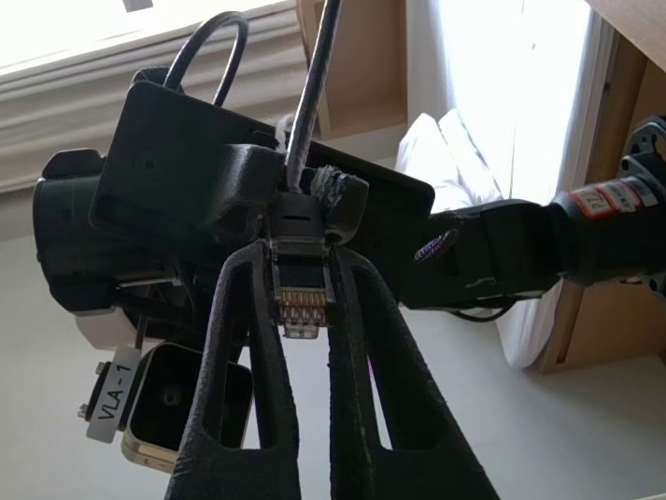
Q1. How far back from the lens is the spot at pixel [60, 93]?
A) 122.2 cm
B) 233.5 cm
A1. B)

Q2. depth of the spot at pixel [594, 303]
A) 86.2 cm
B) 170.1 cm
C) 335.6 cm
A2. B)

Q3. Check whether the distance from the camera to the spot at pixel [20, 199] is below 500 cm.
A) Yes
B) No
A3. A)

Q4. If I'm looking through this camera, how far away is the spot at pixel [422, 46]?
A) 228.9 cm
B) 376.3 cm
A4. A)

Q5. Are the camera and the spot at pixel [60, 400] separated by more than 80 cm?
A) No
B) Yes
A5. B)

